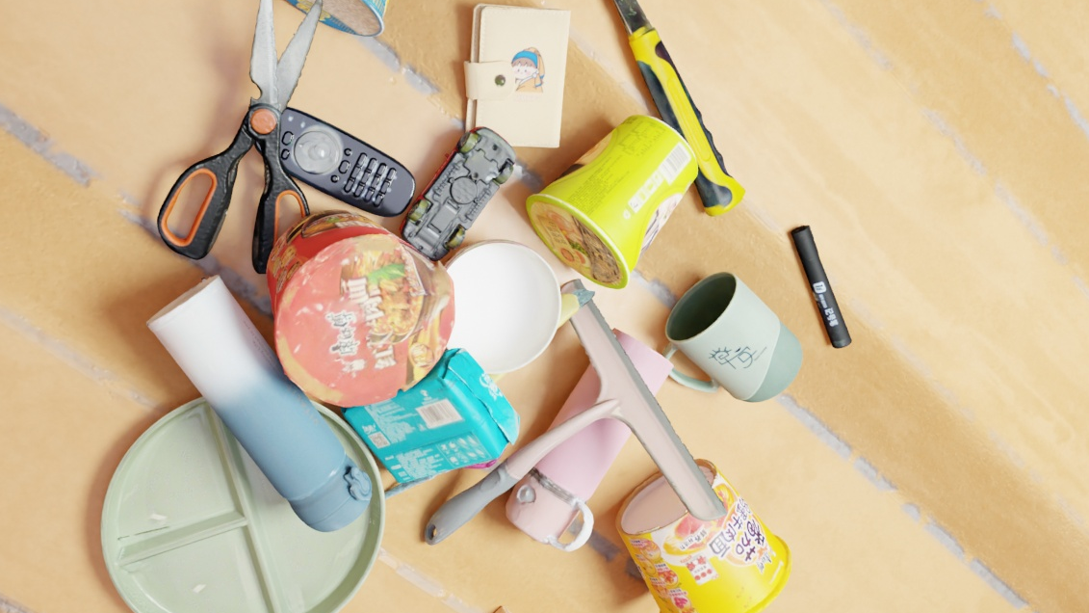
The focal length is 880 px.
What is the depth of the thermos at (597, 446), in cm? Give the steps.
Opposite edges: (649, 346), (534, 539)
True size across the view ~ 20.2 cm
Size in the image = sqrt((649 - 534)**2 + (539 - 346)**2) = 225 px
Depth = focal length * true size / size in the image = 880 * 20.2 / 225 = 79.0 cm
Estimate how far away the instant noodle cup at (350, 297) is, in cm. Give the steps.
Opposite edges: (351, 212), (351, 407)
True size across the view ~ 15.2 cm
Size in the image = 407 - 212 = 195 px
Depth = focal length * true size / size in the image = 880 * 15.2 / 195 = 68.6 cm
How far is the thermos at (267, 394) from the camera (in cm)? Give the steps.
Opposite edges: (179, 297), (350, 523)
True size across the view ~ 22.2 cm
Size in the image = sqrt((350 - 179)**2 + (523 - 297)**2) = 283 px
Depth = focal length * true size / size in the image = 880 * 22.2 / 283 = 69.0 cm
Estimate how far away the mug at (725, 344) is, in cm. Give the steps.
Opposite edges: (663, 353), (802, 352)
True size across the view ~ 13.0 cm
Size in the image = sqrt((802 - 663)**2 + (353 - 352)**2) = 139 px
Depth = focal length * true size / size in the image = 880 * 13.0 / 139 = 82.3 cm
